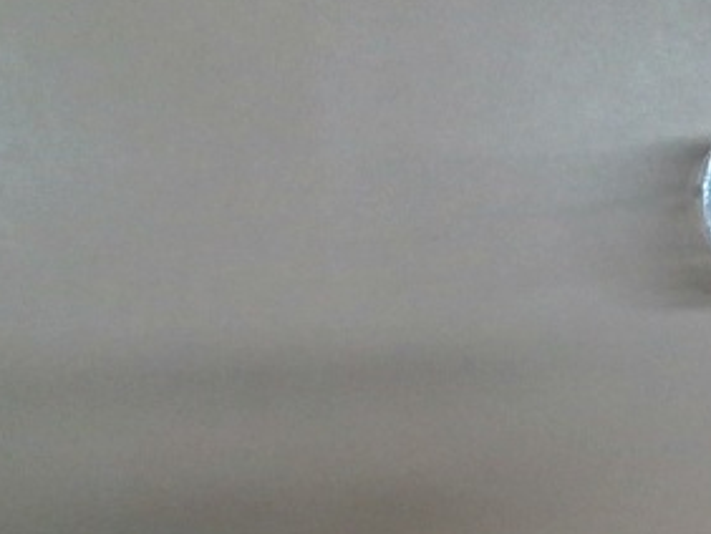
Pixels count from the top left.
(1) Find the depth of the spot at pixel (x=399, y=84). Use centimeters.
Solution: Roughly 61.5 cm from the viewpoint.
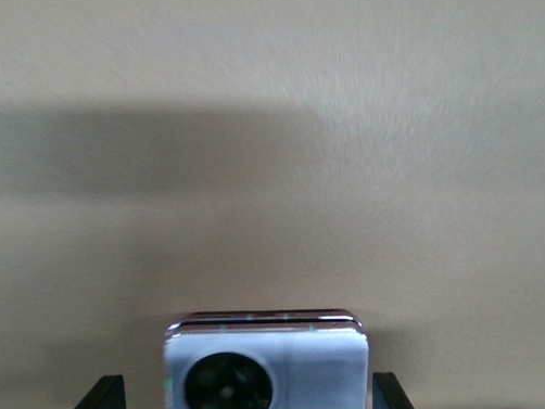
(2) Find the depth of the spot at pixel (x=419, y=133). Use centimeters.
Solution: Roughly 15.6 cm from the viewpoint.
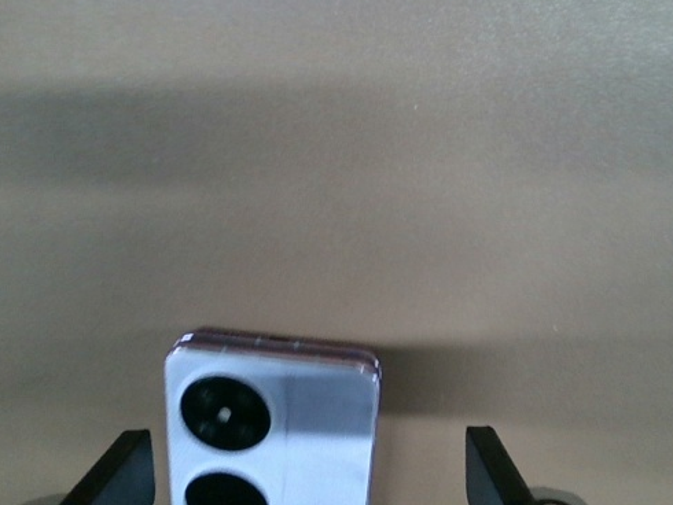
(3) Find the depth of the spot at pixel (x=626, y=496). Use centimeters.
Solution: Roughly 19.7 cm from the viewpoint.
